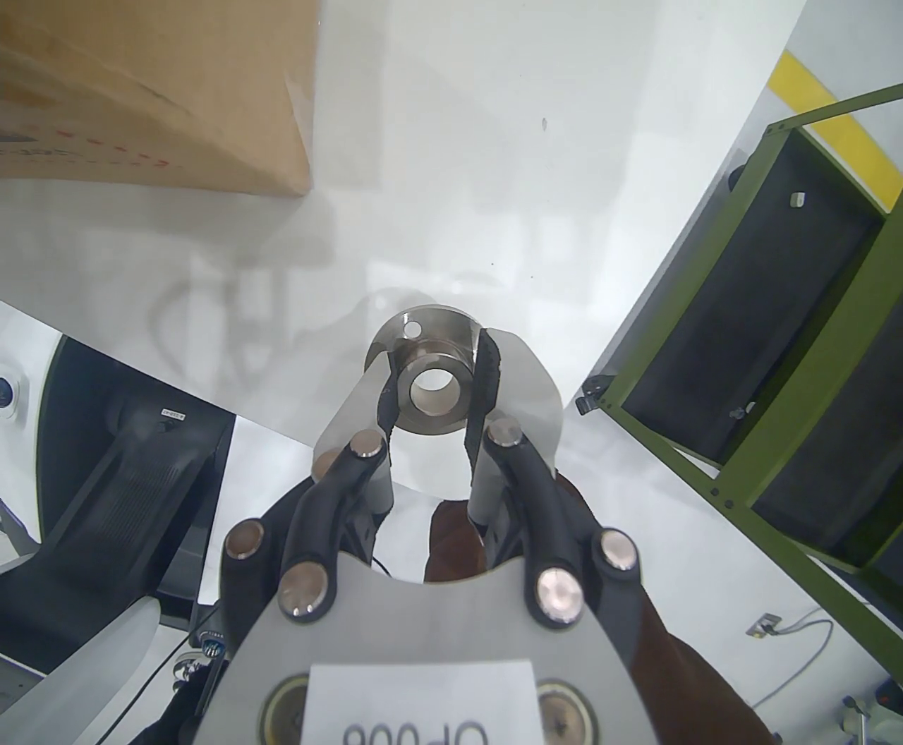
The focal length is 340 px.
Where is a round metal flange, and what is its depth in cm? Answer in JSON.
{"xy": [427, 337], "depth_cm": 13.6}
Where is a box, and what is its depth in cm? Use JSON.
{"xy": [199, 94], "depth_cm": 8.2}
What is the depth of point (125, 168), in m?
0.127
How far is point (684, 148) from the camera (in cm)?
15.8
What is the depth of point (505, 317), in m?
0.182
